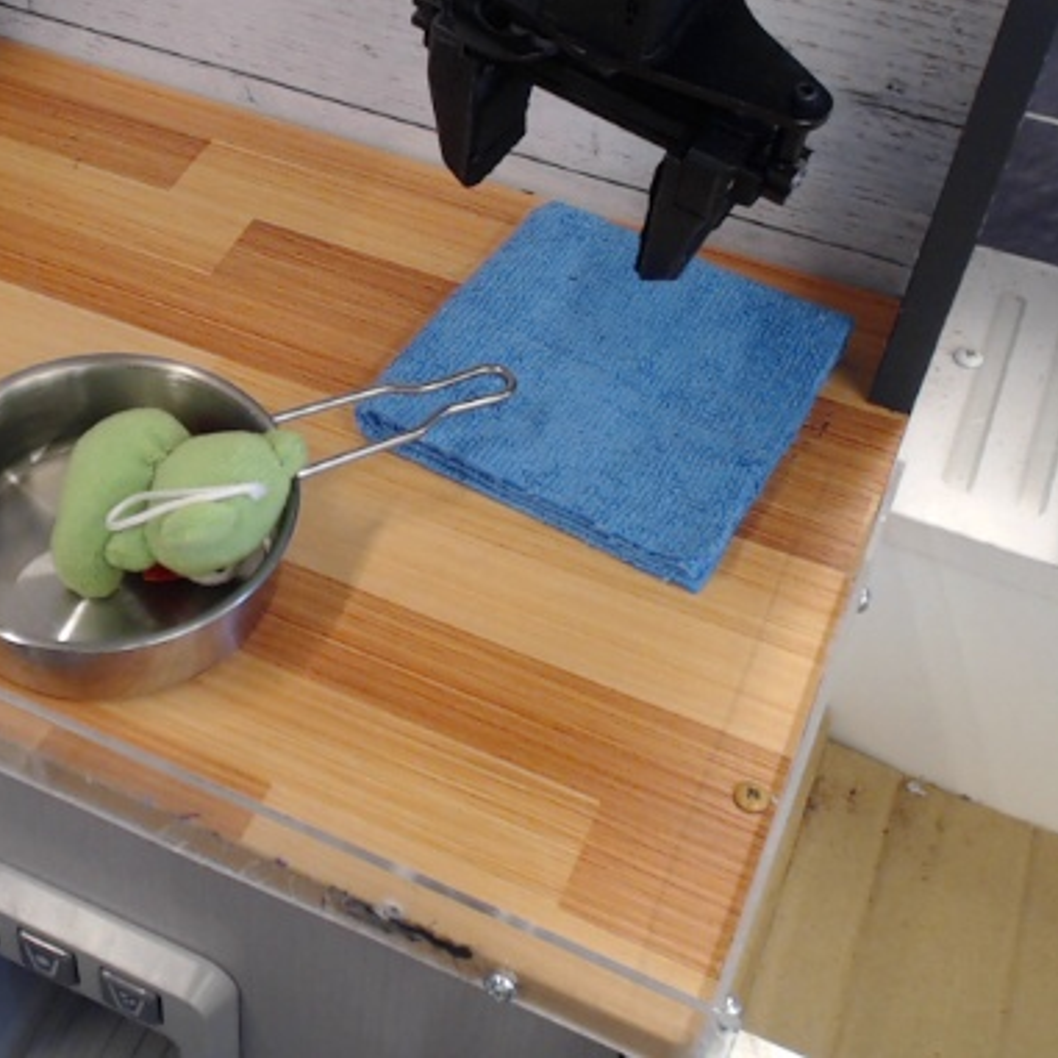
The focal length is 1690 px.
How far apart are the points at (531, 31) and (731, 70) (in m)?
0.053
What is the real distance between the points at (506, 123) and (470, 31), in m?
0.043
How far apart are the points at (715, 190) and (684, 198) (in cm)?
0.9
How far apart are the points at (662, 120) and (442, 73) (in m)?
0.055
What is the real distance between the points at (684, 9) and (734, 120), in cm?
2.7
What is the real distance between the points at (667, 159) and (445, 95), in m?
0.061
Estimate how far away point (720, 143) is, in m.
0.373
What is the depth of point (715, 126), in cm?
37.3
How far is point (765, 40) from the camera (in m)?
0.371
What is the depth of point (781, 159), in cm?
37.2
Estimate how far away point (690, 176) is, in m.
0.376
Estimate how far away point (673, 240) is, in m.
0.396
